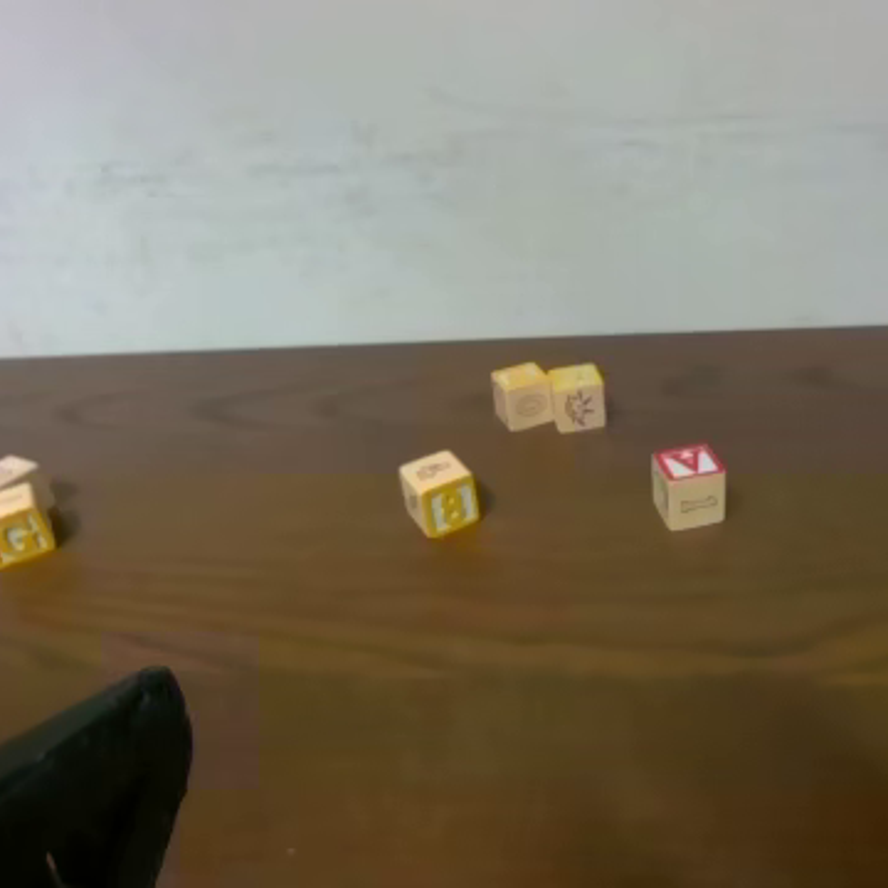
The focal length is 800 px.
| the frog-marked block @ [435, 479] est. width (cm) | 3.4 |
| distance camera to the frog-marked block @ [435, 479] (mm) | 396 |
